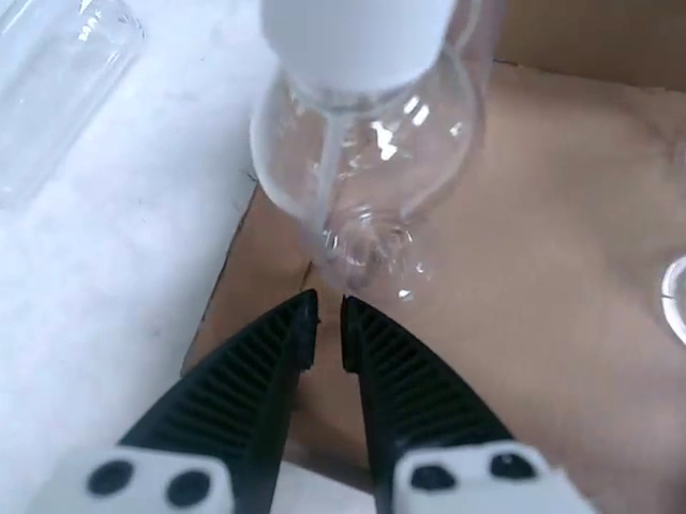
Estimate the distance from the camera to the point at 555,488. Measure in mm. 73
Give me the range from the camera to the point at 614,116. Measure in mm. 165
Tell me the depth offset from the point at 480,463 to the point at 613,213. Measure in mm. 79
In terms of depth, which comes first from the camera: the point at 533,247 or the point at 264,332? point at 264,332
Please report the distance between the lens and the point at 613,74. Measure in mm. 159
